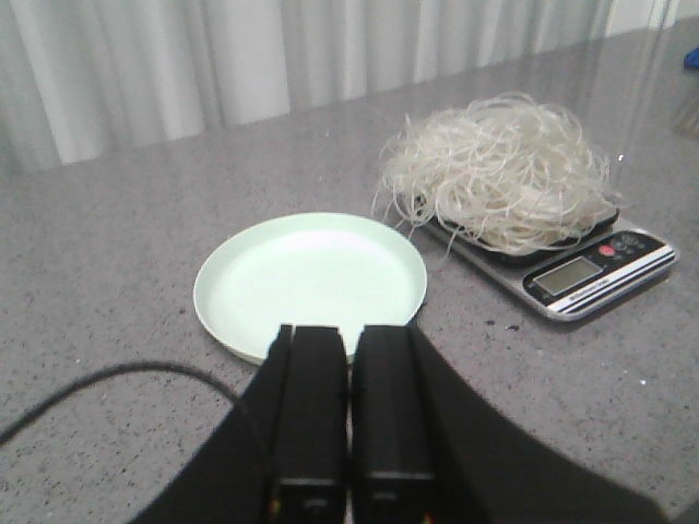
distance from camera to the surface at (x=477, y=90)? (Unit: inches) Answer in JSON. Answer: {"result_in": 32.9}
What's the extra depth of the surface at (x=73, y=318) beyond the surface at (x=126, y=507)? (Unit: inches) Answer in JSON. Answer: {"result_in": 5.3}
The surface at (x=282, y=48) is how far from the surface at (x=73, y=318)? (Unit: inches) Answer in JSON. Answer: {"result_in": 18.4}
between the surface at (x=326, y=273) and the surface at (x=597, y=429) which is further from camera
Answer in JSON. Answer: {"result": "surface at (x=326, y=273)"}
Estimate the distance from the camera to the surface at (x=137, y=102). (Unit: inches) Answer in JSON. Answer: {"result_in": 27.9}
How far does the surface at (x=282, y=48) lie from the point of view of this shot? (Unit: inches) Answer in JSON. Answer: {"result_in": 29.2}
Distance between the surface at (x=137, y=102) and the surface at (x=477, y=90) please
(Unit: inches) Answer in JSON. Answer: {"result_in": 19.6}
